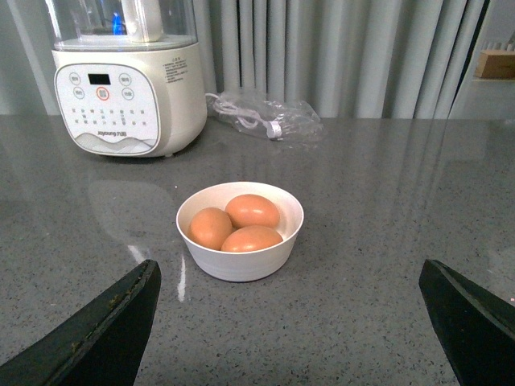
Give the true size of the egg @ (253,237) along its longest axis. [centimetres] 5.0 centimetres, roughly.
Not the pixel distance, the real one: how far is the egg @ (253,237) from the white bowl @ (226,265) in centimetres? That's roughly 3.3 centimetres.
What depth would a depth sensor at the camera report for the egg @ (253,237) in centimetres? Roughly 27.7 centimetres from the viewpoint.
